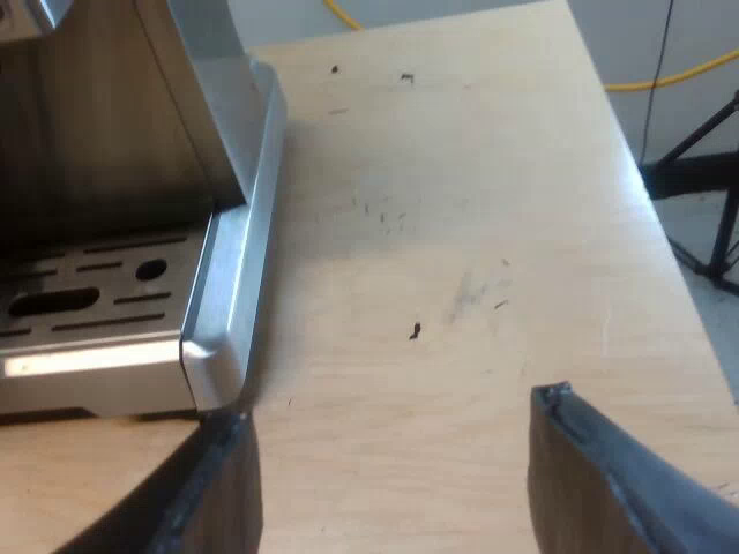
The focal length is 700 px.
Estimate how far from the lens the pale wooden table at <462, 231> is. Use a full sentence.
In this image, the depth of the pale wooden table at <462, 231> is roughly 48.7 cm.
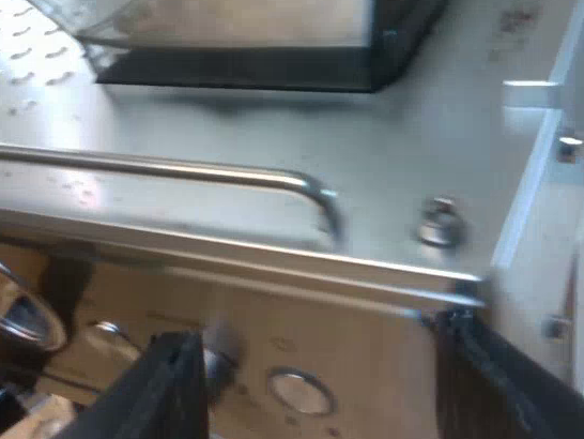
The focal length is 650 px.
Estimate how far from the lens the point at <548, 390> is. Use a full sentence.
In this image, the depth of the point at <548, 390> is roughly 8.7 cm.
